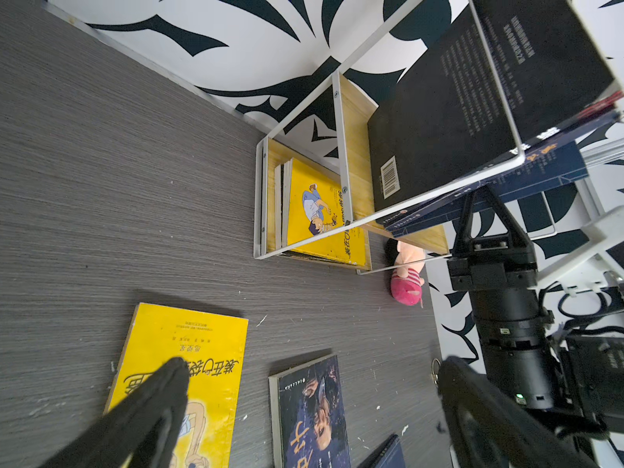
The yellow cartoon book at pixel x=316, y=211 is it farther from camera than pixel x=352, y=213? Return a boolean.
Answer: true
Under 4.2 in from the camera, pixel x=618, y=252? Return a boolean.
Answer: false
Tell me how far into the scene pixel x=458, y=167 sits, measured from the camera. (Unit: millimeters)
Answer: 227 mm
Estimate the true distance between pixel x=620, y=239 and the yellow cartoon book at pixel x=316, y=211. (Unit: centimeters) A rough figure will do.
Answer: 35 cm
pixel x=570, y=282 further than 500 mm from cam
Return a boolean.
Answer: false
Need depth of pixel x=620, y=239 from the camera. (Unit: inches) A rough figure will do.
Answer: 8 in
